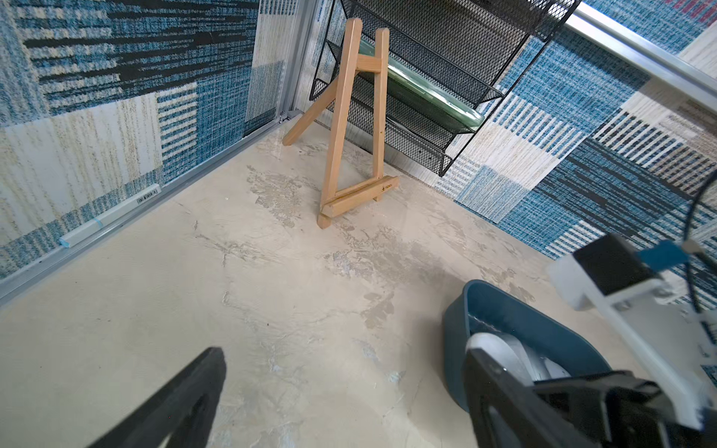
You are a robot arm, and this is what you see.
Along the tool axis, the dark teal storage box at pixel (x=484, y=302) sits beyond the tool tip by 217 mm.
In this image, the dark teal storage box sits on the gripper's right.
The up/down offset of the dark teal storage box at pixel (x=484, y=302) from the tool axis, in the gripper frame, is 187 mm down.
